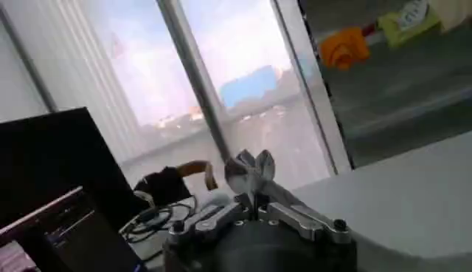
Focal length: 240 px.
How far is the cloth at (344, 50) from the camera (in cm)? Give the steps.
Actual size ≈ 14.9 cm
Edge pixels: (336, 33), (351, 64)
Size in the image = √((351 − 336)² + (64 − 33)²) = 34 px
Depth = focal length × actual size ÷ size in the image = 240 × 14.9 ÷ 34 = 105.2 cm
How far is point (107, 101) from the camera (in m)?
1.920
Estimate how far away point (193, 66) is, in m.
1.762
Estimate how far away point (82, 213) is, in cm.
45.7
